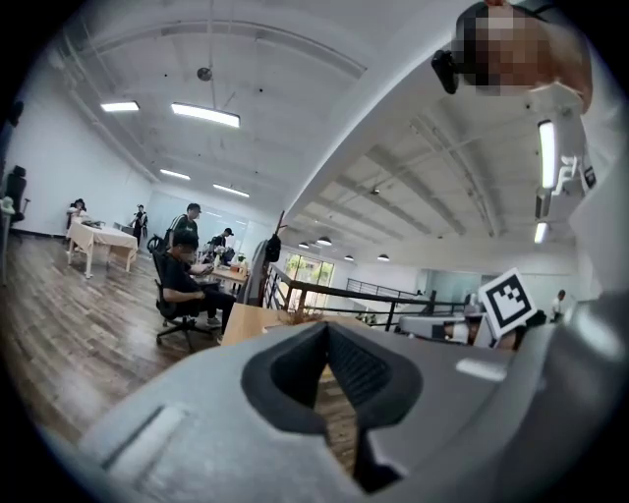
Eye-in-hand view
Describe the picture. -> A fisheye view past a gripper's dark jaws shows a bright, white-walled room with a wooden floor, several people, tables and a dark railing.
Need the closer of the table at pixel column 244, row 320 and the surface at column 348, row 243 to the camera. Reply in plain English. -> Looks like the table at pixel column 244, row 320.
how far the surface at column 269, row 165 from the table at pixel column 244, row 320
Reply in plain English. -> Roughly 14.6 ft in a straight line.
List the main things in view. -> gripper, people, tables, office chair, railing, ceiling lights, square black-and-white marker
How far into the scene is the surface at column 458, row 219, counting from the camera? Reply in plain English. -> Estimated at 13.2 ft.
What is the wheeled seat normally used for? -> sitting at a desk
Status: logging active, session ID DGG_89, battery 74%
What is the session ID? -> DGG_89
